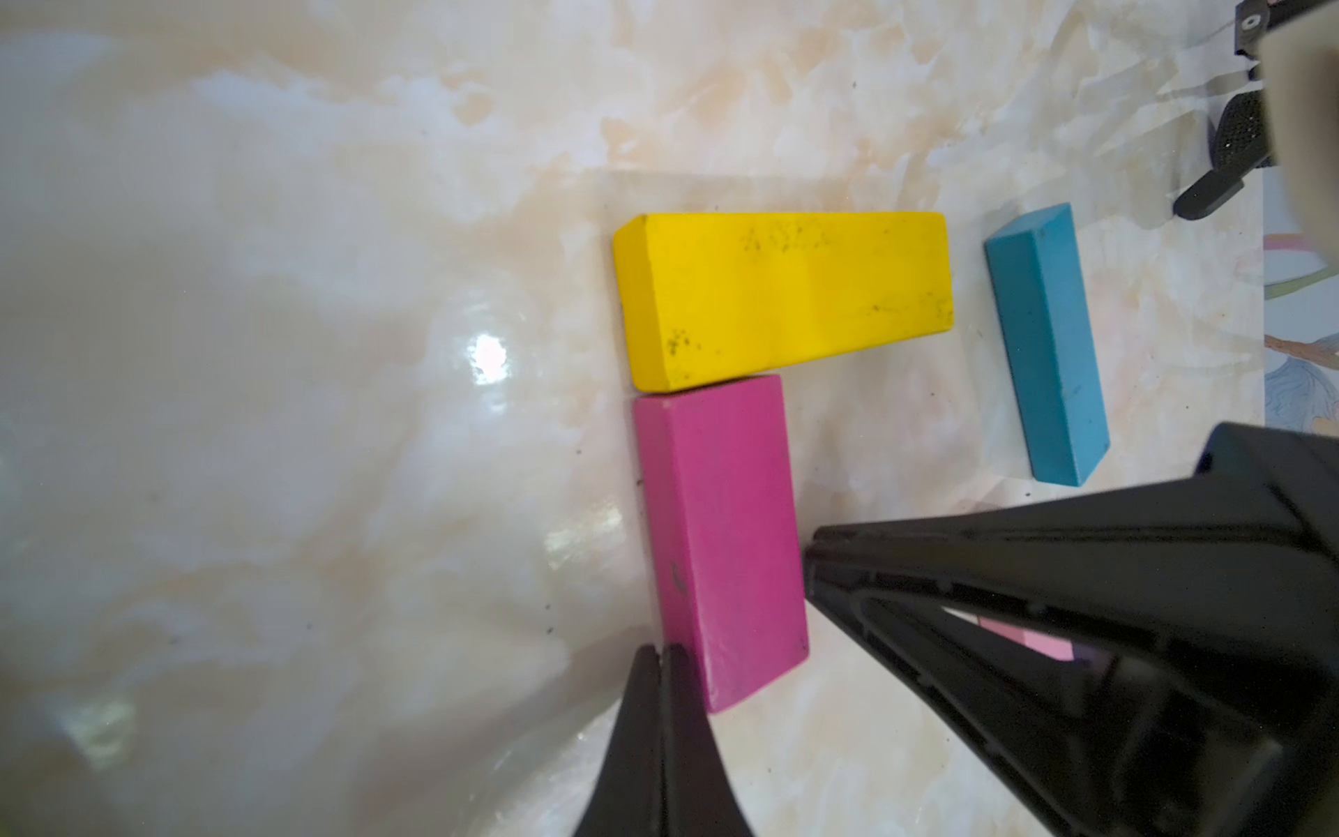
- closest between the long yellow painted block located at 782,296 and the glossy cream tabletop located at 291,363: the glossy cream tabletop
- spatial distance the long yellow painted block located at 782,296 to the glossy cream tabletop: 8.4 cm
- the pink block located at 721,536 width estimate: 3.1 cm
